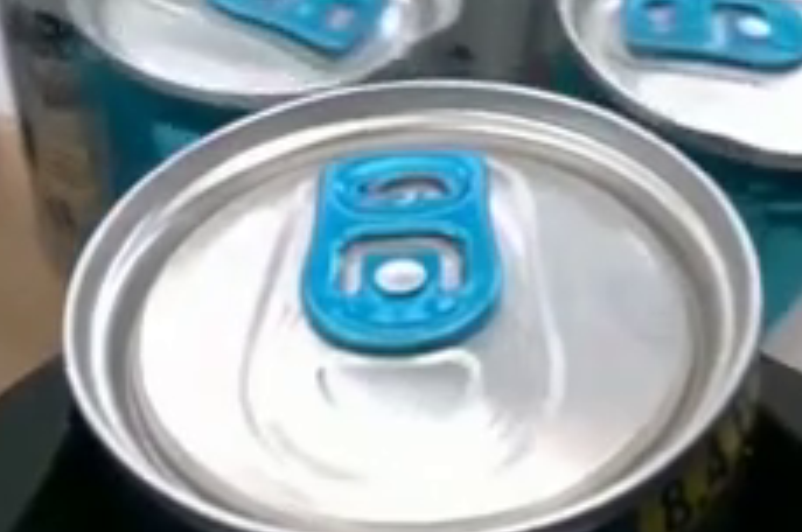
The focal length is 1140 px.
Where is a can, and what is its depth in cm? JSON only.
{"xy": [408, 313], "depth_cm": 8.4}
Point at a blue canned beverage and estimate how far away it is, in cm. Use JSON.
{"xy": [758, 40], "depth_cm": 14.7}
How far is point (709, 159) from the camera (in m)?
0.135
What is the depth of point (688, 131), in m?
0.134
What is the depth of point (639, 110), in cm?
13.7
